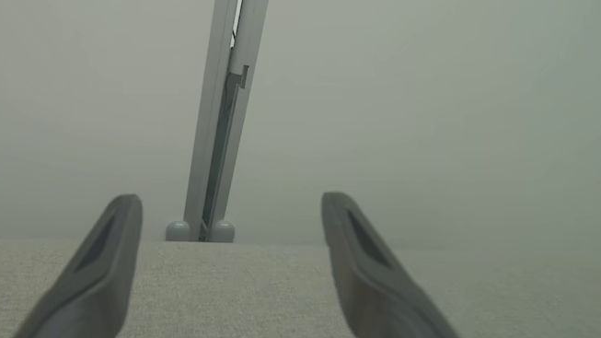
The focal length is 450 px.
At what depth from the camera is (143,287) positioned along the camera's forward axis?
34.2 centimetres

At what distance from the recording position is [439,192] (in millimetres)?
847

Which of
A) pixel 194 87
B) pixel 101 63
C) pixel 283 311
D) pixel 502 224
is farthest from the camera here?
pixel 502 224

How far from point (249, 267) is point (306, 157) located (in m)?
0.355

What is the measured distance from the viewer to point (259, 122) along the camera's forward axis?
0.696m

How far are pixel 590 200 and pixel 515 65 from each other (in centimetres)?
36.2

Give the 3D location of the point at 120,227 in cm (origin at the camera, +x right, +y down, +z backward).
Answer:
(-3.6, 1.2, -8.7)

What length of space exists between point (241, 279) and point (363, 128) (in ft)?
1.404

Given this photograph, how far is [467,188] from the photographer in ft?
2.828

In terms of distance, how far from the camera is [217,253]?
43.2cm

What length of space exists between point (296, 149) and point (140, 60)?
0.277m

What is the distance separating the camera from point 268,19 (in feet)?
2.102

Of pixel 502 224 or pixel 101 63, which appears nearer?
pixel 101 63

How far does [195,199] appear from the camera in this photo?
0.705 m

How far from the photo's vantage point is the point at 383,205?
824 mm

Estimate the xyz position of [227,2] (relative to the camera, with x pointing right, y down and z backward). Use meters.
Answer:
(-0.098, -0.226, -0.607)

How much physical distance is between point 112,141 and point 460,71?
553mm

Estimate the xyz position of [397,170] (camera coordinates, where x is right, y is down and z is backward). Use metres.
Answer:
(0.163, 0.003, -0.802)

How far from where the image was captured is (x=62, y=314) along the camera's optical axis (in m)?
0.067

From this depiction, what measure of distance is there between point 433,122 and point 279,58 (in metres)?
0.288

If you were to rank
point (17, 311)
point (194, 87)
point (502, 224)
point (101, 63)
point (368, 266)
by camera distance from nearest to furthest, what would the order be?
point (368, 266), point (17, 311), point (101, 63), point (194, 87), point (502, 224)

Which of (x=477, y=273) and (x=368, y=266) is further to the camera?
(x=477, y=273)

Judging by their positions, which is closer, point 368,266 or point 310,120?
point 368,266
